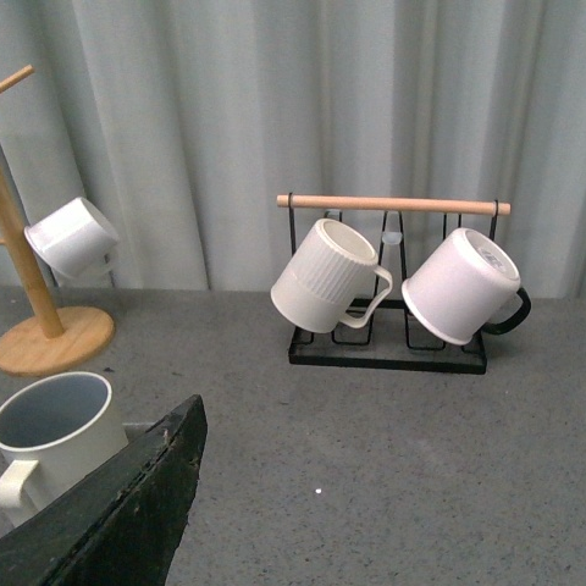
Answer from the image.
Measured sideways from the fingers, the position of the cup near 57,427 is 0.254 m left.
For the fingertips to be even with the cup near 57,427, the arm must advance 0.213 m.
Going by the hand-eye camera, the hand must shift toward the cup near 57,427 down.
